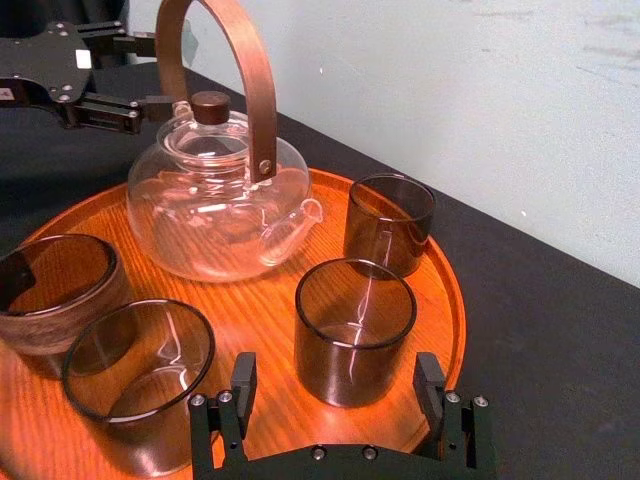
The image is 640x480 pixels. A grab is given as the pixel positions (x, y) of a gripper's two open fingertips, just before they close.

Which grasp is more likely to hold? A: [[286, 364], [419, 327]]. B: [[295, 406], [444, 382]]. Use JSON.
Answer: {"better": "A", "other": "slips"}

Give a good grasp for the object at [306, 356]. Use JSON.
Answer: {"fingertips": [[276, 318], [424, 346]]}

